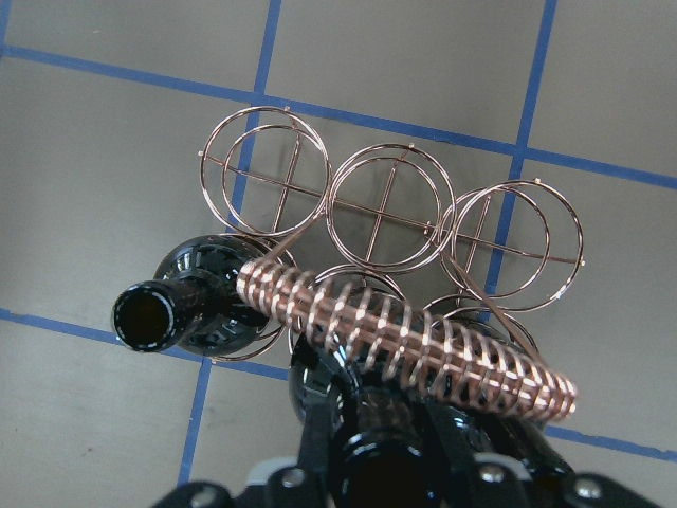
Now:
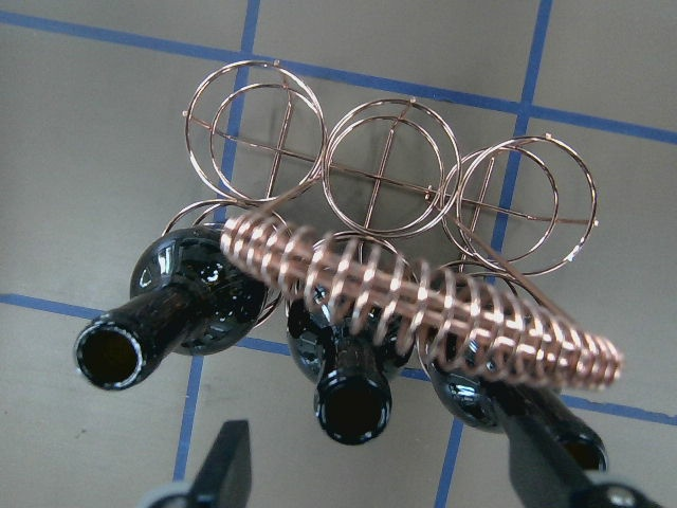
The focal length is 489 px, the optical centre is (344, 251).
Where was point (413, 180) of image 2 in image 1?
[412, 215]
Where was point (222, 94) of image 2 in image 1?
[235, 134]
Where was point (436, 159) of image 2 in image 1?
[434, 197]
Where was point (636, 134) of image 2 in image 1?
[626, 177]
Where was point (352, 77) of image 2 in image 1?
[357, 119]
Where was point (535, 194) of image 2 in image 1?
[529, 231]
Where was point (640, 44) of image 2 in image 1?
[630, 93]
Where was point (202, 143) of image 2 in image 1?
[215, 179]
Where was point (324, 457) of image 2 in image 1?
hidden
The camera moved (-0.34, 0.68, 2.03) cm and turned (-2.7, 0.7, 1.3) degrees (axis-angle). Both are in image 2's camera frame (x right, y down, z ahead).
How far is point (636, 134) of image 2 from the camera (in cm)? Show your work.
In image 1: (626, 177)
Lens distortion: small
Without the rotation = (626, 177) rotated by (2.7, -0.7, -1.3) degrees = (618, 147)
Disparity in x = 618 - 636 = -18 px
Pixels from centre = 618 - 344 = 274 px
Depth = (focal length × move right - pixels from centre × move ahead) / disparity = (489 × (-0.34) - 274 × 2.03) / (-18) = (-166.26 - 556.22) / (-18) = -722.48 / (-18) = 40.1 cm
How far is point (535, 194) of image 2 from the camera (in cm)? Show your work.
In image 1: (529, 231)
Lens distortion: small
Without the rotation = (529, 231) rotated by (2.7, -0.7, -1.3) degrees = (522, 204)
Disparity in x = 522 - 535 = -13 px
Pixels from centre = 522 - 344 = 178 px
Depth = (focal length × move right - pixels from centre × move ahead) / disparity = (489 × (-0.34) - 178 × 2.03) / (-13) = (-166.26 - 361.34) / (-13) = -527.6 / (-13) = 40.6 cm
